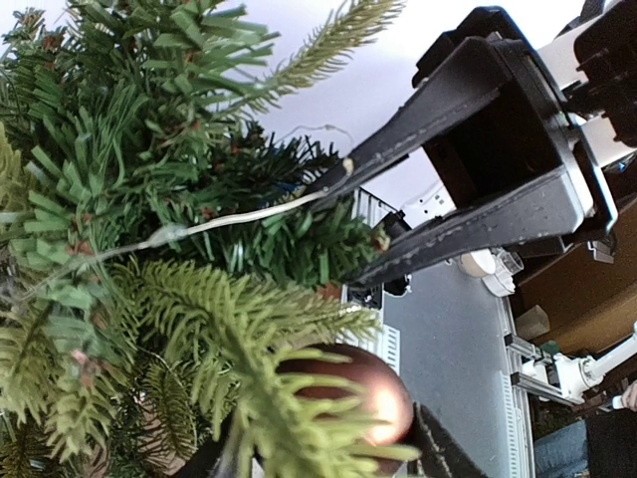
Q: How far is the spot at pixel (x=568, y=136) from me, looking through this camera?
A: 94 millimeters
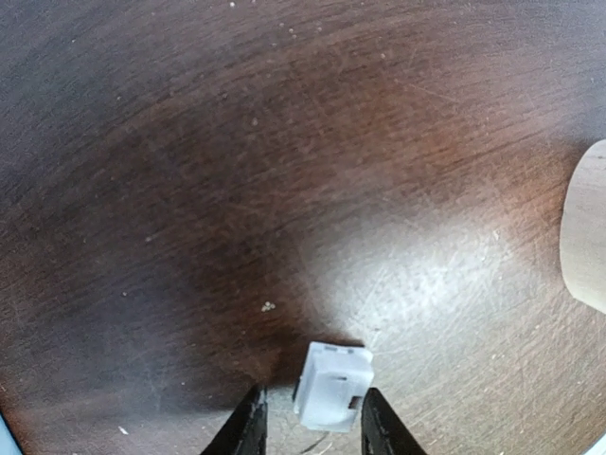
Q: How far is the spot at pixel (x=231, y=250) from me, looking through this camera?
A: 81 millimeters
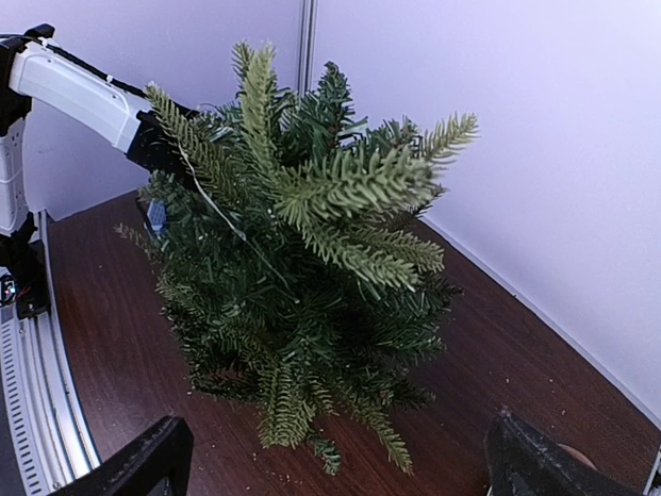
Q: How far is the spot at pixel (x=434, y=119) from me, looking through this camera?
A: 660 millimeters
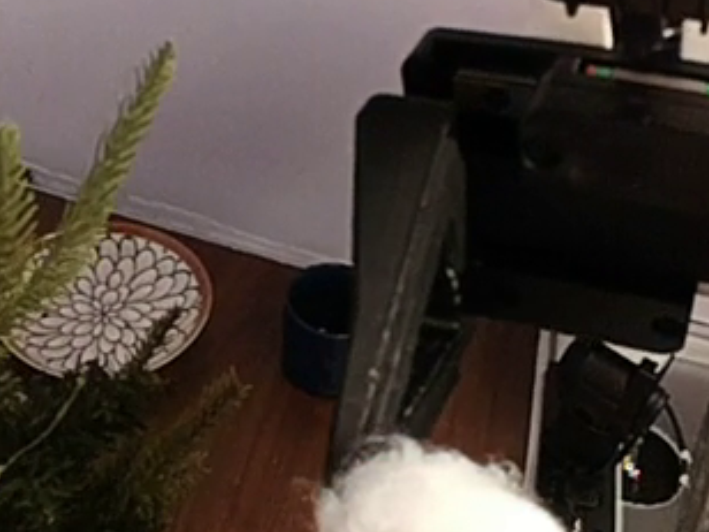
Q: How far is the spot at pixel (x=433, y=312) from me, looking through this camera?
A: 167 millimeters
